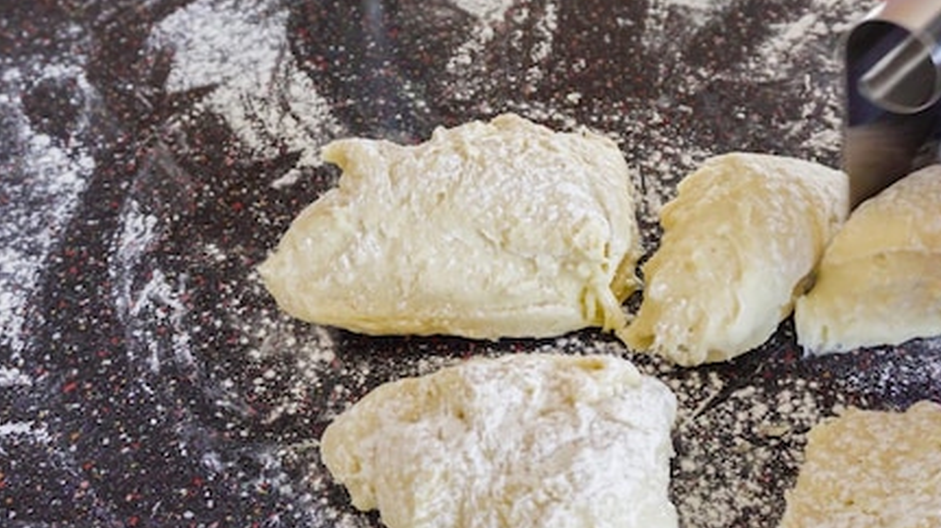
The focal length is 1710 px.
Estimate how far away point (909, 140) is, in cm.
68.0
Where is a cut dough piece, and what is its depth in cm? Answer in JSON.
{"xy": [466, 234], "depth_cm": 67.3}
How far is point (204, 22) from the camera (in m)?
0.853
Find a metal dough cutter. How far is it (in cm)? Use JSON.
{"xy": [937, 68], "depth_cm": 62.1}
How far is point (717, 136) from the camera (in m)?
0.770
